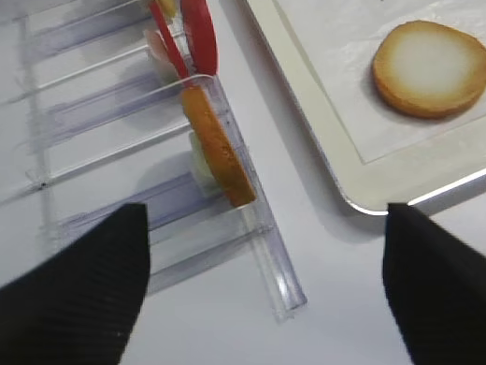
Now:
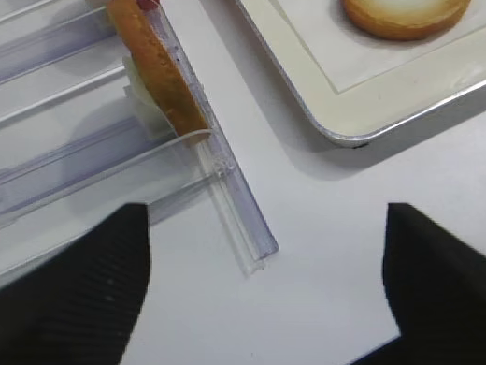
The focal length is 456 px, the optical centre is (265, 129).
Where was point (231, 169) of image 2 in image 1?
[270, 228]
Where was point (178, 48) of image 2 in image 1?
[228, 111]
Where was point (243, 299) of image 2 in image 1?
[277, 343]
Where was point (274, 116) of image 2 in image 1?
[308, 181]
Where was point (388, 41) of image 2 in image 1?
[411, 118]
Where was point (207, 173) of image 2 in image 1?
[249, 229]
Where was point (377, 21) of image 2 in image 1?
[402, 102]
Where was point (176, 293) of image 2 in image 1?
[222, 332]
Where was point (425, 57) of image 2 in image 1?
[443, 136]
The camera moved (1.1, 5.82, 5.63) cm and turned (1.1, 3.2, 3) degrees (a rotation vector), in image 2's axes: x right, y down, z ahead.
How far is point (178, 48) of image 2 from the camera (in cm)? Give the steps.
Match in image 1: (228, 111)
Lens distortion: small
With the camera's turn undone = (228, 111) rotated by (-1.1, -3.2, -3) degrees = (202, 122)
Shift in y = 122 − 48 = 74 px
Pixels from centre = 122 − 129 = -7 px
Depth = (focal length × move down − pixels from centre × move ahead) / shift = (456 × 5.82 − (-7) × 5.63) / 74 = (2653.92 − (-39.41)) / 74 = 2693.33 / 74 = 36.4 cm
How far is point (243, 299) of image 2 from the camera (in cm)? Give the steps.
Match in image 1: (277, 343)
Lens distortion: small
With the camera's turn undone = (277, 343) rotated by (-1.1, -3.2, -3) degrees = (263, 353)
Shift in y = 353 − 299 = 54 px
Pixels from centre = 353 − 129 = 224 px
Depth = (focal length × move down − pixels from centre × move ahead) / shift = (456 × 5.82 − 224 × 5.63) / 54 = (2653.92 − 1261.12) / 54 = 1392.8 / 54 = 25.8 cm
